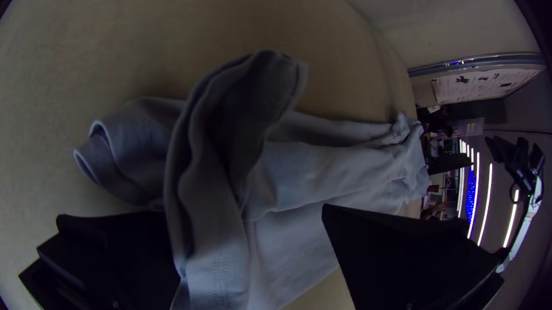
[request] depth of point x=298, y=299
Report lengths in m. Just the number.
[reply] 0.170
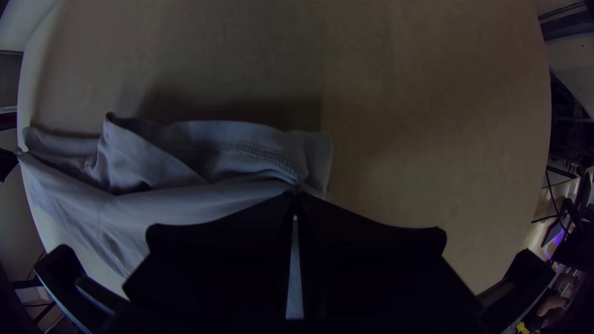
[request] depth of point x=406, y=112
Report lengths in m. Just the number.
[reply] 0.128
